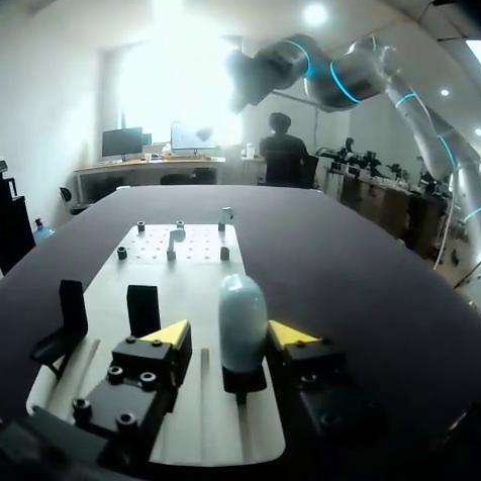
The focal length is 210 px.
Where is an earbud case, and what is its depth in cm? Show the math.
Location: (241, 313)
Edges: (219, 323), (266, 323)
Size in pixels = 266 − 219 = 47 px
True size ≈ 2.2 cm
Distance from the camera = focal length × true size / size in pixels = 210 × 2.2 / 47 = 9.8 cm
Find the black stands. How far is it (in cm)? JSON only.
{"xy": [75, 309], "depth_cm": 11.9}
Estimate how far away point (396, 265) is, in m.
0.243
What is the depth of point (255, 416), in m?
0.086
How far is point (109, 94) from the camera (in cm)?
197.8
